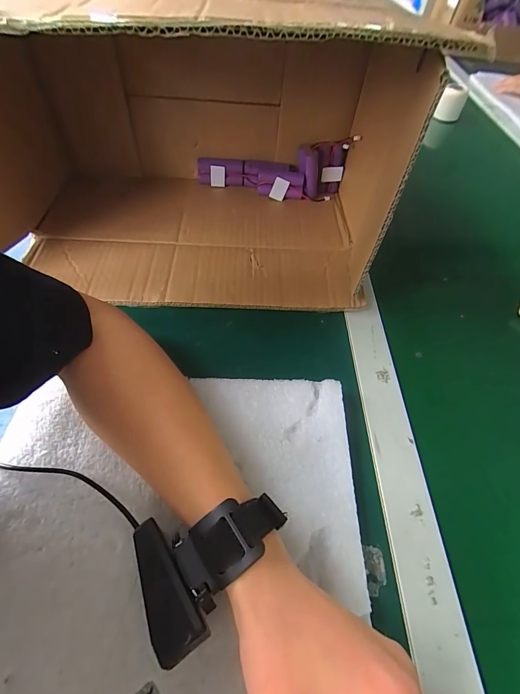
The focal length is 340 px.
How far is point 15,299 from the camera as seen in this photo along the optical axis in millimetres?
224

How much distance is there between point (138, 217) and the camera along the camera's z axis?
0.45 m

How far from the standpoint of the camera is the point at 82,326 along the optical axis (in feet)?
0.80

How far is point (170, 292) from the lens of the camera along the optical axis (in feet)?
1.22

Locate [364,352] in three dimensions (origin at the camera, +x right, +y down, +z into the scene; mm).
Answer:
(111, 6, 354)

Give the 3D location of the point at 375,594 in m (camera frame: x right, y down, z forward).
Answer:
(0.079, 0.170, 0.231)

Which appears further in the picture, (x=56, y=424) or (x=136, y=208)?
(x=136, y=208)

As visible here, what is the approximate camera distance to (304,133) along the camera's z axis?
19.35 inches

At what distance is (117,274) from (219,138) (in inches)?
10.42

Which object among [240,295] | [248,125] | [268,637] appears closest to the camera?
[268,637]

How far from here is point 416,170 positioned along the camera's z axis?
0.85 meters

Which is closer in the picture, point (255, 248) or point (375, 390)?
point (375, 390)

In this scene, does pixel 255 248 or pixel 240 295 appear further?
pixel 255 248

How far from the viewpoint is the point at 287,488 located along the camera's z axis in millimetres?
259

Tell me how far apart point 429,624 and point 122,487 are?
23.1cm

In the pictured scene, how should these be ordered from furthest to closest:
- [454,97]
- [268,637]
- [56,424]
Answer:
[454,97] → [56,424] → [268,637]

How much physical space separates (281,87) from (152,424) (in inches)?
17.33

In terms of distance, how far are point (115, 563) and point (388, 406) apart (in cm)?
25.3

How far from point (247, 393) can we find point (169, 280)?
6.65 inches

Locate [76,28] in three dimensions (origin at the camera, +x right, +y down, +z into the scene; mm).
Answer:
(-102, -176, 185)

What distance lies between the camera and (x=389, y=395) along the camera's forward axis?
12.79 inches

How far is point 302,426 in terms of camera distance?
0.28m
